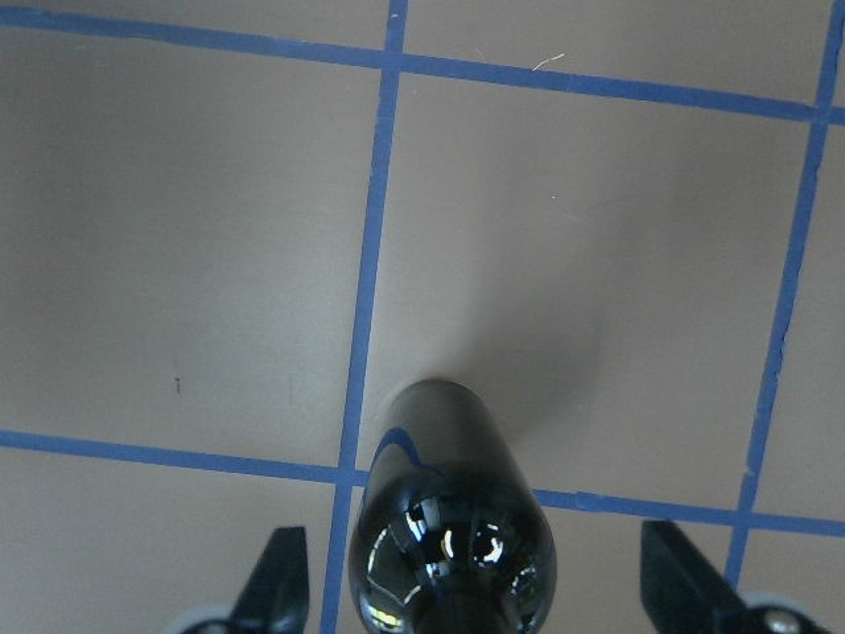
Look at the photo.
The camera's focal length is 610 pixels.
tip-to-bottle at <453, 547> offset:
0.4 cm left / 1.6 cm down / 2.9 cm forward.
